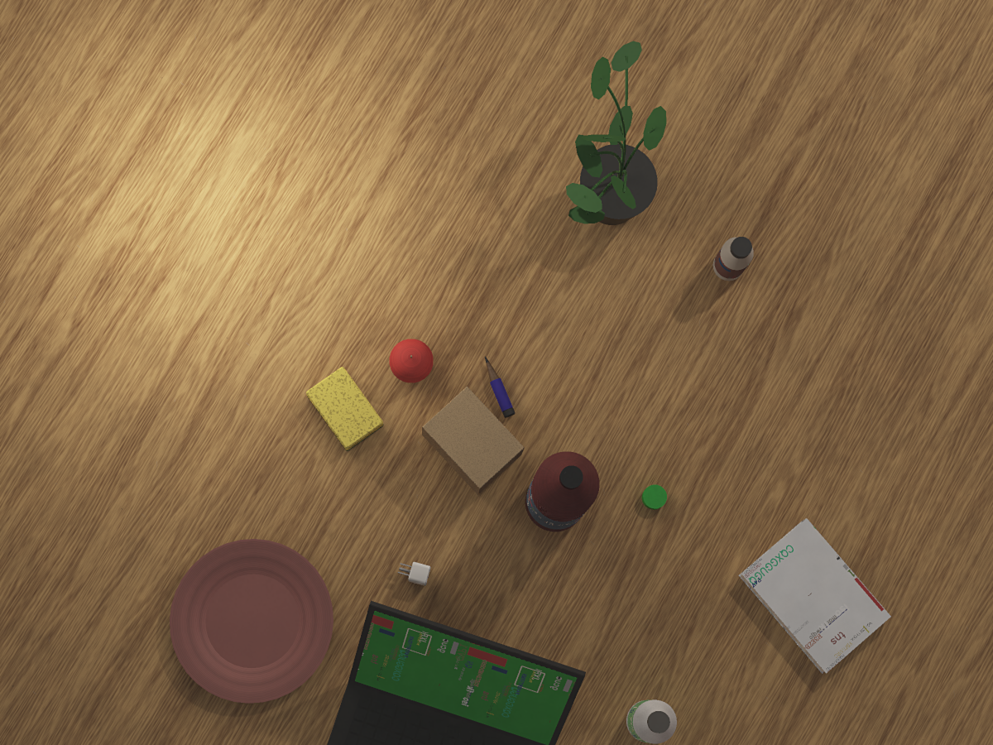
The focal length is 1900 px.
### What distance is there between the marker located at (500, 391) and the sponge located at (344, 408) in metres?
0.23 m.

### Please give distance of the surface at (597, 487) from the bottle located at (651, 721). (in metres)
0.34 m.

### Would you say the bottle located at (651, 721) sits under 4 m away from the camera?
Yes.

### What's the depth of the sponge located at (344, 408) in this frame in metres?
2.77 m.

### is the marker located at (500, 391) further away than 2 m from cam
Yes.

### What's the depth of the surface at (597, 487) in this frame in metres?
2.55 m.

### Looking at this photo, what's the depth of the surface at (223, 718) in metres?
2.72 m.

